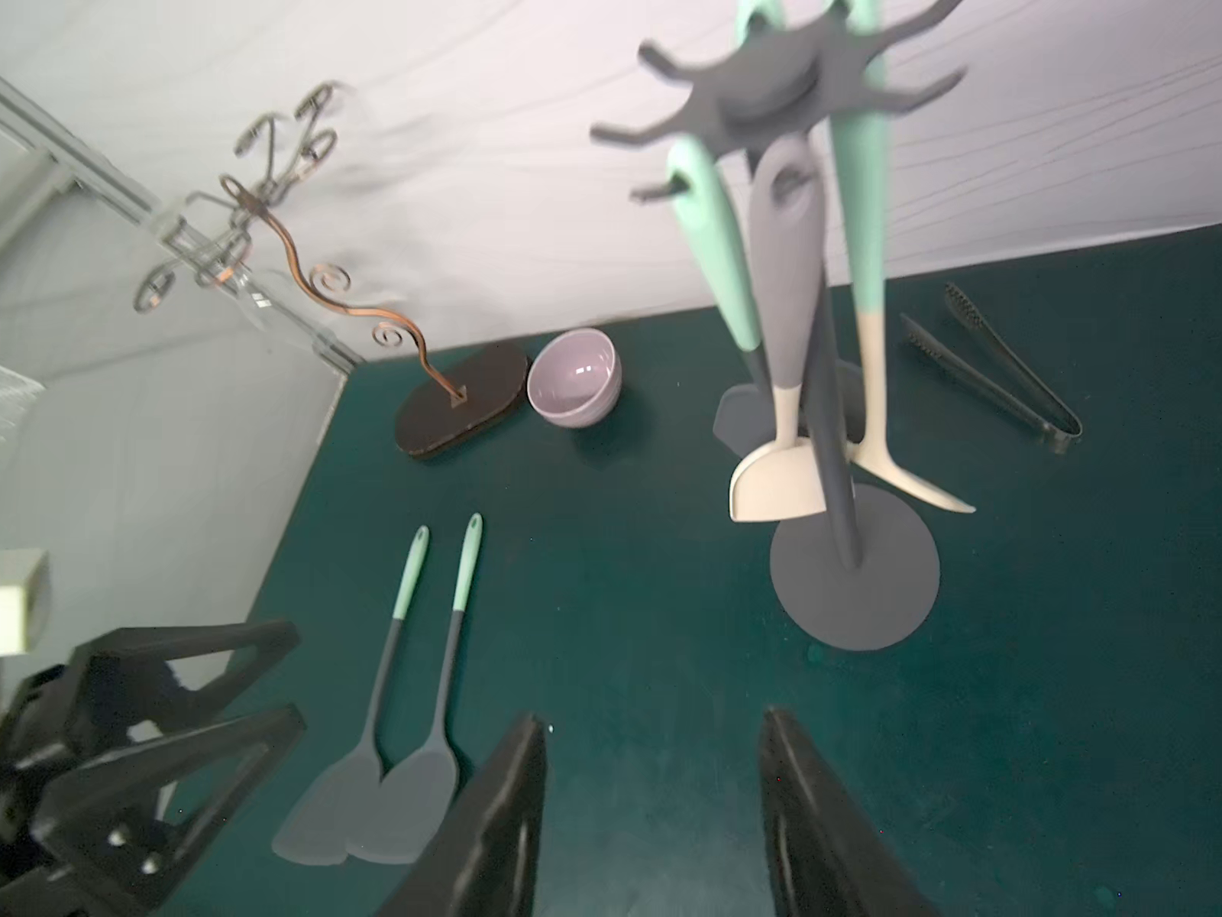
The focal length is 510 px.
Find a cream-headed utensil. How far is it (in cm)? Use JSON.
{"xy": [863, 238], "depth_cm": 19.1}
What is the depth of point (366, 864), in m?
0.487
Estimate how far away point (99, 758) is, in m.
0.197
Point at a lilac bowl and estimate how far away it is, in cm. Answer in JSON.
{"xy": [581, 416], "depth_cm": 58.1}
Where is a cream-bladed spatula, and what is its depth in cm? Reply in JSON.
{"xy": [787, 278], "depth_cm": 18.2}
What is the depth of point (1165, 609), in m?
0.373
